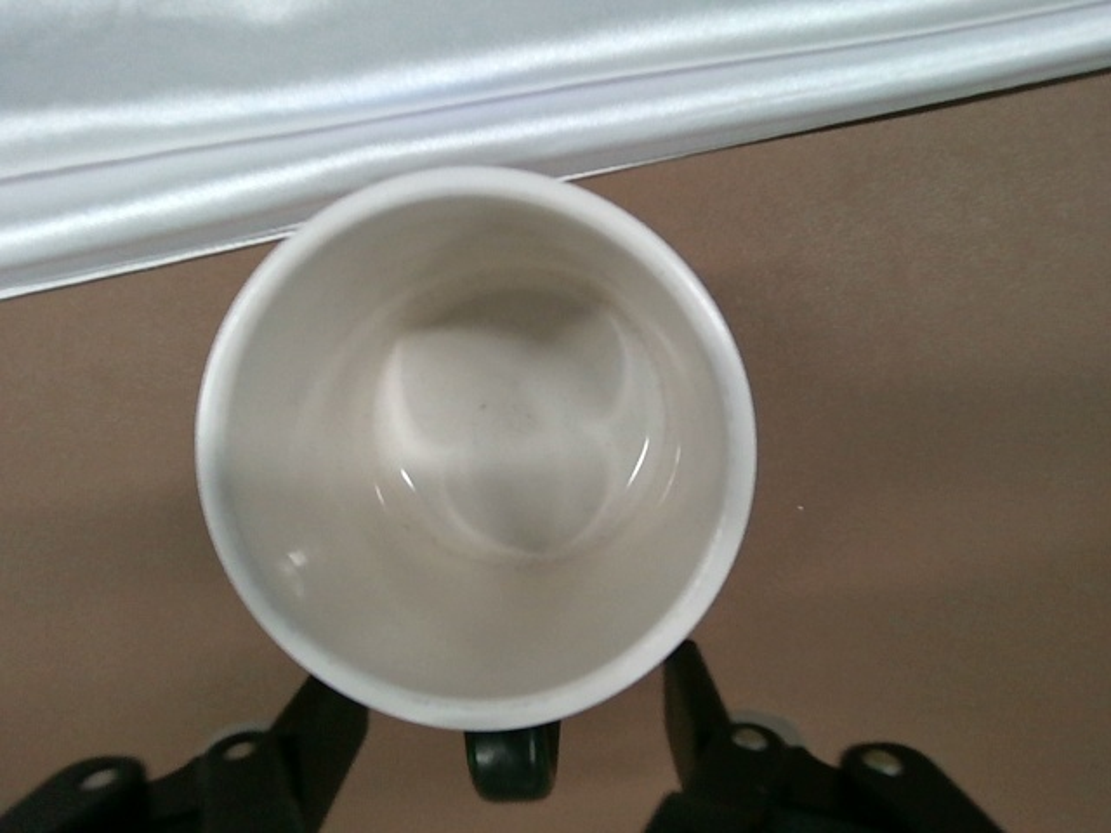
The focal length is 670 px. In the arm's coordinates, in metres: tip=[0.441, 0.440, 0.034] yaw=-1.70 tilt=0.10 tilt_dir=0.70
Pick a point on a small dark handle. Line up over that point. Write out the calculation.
Small dark handle: at (516, 760)
Going straight down, the gripper lands at: (515, 663)
Error right in the image ≈ 0.003 m
Error up in the image ≈ -0.009 m
Image right, in the arm's axes = (cos(yaw), sin(yaw)) = (cos(-1.70), sin(-1.70)) = (-0.129, -0.992)
Image up, in the arm's axes = (-sin(yaw), cos(yaw)) = (0.992, -0.129)
Move = error right × image right + error up × image up = 0.003 × (-0.129, -0.992) + (-0.009) × (0.992, -0.129) = (-0.009, -0.002) m
New position = tip + move = (0.441, 0.440) + (-0.009, -0.002) = (0.432, 0.438) m
Distance to move = √((-0.009)² + (-0.002)²) = 0.009 m
Lined up before moving (within 0.02 m)? 0.009 < 0.02, so yes
